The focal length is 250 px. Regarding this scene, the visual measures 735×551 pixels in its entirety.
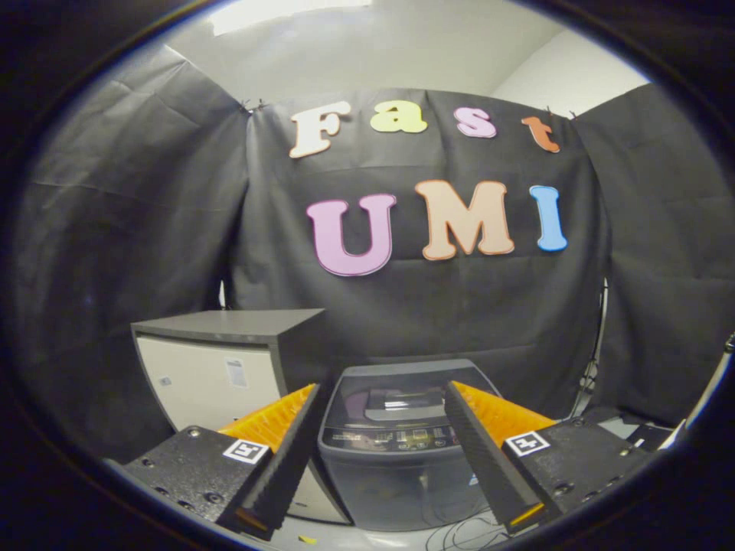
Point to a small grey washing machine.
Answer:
(391, 451)

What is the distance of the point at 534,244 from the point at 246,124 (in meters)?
1.344

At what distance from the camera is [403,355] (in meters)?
0.808

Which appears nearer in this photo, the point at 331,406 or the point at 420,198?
the point at 331,406

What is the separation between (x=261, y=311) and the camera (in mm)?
651

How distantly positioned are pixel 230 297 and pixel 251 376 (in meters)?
0.623

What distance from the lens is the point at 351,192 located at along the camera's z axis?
0.831m

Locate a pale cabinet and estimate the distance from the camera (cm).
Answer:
(219, 375), 35.0 cm

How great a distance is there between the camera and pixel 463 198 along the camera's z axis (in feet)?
2.615

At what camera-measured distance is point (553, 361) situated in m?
0.765

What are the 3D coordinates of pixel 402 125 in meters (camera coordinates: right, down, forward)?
(0.124, -0.681, 0.818)

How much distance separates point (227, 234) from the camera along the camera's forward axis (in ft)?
2.657

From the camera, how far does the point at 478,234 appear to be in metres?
0.790

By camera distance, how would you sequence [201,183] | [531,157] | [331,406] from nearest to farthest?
[331,406]
[201,183]
[531,157]

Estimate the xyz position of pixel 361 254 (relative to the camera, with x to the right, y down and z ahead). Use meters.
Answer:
(-0.020, -0.080, 0.829)

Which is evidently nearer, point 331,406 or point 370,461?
point 370,461

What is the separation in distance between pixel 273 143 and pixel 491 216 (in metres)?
0.923

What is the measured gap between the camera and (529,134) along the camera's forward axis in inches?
30.64

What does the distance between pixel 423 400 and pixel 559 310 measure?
26.69 inches
